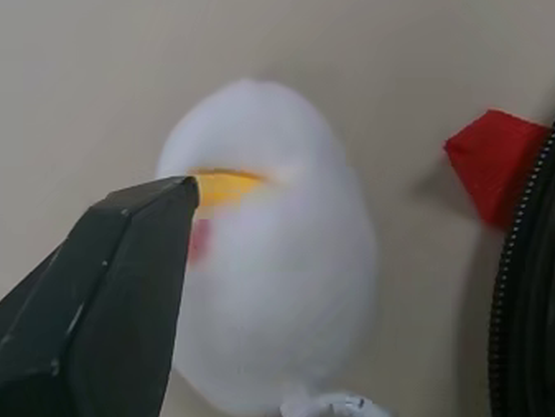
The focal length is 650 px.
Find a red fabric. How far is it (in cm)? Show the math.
Pixel: (494, 149)
Edges: (471, 199), (506, 114)
Size in pixels = √((506 - 471)² + (199 - 114)²) = 92 px
Physical size ≈ 2.4 cm
Distance = focal length × physical size / size in pixels = 650 × 2.4 / 92 = 17.0 cm
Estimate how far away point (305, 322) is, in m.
0.161
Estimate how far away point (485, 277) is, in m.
0.154
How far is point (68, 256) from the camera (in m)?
0.070
